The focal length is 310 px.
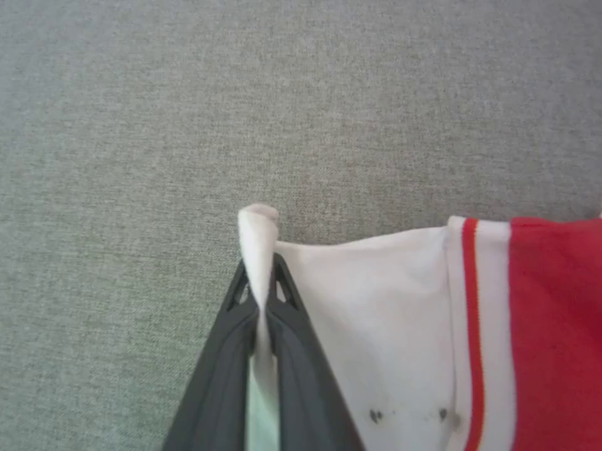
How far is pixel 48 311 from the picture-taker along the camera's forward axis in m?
0.12

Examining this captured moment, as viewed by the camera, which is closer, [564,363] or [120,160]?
[564,363]

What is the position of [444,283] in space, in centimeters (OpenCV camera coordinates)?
(5.1, 2.1, 11.6)

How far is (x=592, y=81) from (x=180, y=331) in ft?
0.73

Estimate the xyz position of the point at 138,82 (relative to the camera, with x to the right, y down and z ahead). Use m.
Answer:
(-0.087, -0.077, 0.156)

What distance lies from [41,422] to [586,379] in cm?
19.5

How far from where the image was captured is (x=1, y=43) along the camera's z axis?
0.17 meters

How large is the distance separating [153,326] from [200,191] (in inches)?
2.28

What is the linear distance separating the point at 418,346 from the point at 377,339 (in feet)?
0.05

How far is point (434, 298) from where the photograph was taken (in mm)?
114

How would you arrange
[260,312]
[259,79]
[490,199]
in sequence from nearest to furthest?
[260,312], [490,199], [259,79]

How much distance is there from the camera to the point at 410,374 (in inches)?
4.26

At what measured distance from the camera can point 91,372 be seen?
4.43 inches

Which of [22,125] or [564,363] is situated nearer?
[564,363]

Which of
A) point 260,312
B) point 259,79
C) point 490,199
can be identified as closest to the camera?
point 260,312

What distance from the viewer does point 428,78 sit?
0.15 metres

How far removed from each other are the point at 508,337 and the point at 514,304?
1.2cm

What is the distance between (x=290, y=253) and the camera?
0.11 metres

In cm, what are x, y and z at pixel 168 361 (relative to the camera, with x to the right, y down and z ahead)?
(-5.0, 5.1, 11.4)

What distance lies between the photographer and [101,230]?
0.13 metres

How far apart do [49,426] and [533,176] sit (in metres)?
0.22

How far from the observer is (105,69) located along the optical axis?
16.1cm

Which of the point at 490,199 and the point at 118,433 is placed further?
the point at 490,199
